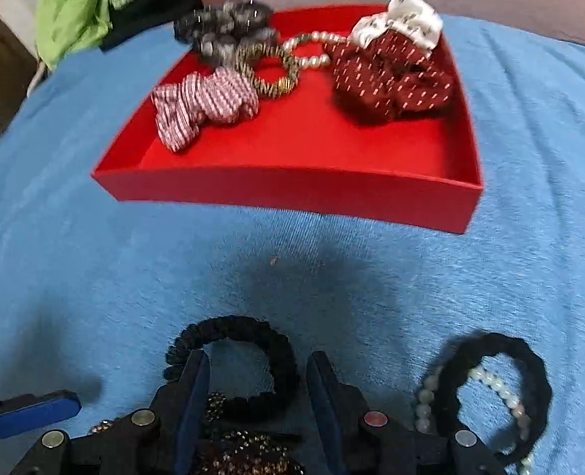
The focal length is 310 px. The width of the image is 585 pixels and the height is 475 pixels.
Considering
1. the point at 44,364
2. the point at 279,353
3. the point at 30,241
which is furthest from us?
the point at 30,241

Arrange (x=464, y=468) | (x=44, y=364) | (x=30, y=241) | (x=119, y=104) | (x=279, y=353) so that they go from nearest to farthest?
1. (x=464, y=468)
2. (x=279, y=353)
3. (x=44, y=364)
4. (x=30, y=241)
5. (x=119, y=104)

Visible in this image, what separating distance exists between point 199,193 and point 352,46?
14.9 cm

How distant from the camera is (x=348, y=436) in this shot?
68 mm

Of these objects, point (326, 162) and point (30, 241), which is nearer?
point (326, 162)

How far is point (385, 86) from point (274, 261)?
0.407 ft

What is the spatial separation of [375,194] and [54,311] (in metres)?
0.22

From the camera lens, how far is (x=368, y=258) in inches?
5.60

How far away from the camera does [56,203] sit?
238 millimetres

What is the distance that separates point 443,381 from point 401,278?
0.05 m

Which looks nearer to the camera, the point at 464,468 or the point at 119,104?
the point at 464,468

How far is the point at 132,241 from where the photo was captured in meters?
0.18

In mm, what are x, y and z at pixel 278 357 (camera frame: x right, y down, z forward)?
(-5, 50, 123)

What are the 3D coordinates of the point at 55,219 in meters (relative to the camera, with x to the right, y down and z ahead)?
(-0.216, -0.024, 0.224)

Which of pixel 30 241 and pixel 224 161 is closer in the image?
pixel 224 161

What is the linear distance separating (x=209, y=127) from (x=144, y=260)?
0.12m

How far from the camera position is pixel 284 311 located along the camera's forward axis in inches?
5.41

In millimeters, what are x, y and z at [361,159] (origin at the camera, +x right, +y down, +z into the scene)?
(40, -46, 174)

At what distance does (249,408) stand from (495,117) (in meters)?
0.23

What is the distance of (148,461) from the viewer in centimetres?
5.5

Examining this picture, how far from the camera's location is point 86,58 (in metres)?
0.46

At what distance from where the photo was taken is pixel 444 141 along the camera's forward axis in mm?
168

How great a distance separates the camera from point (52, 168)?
0.919 ft
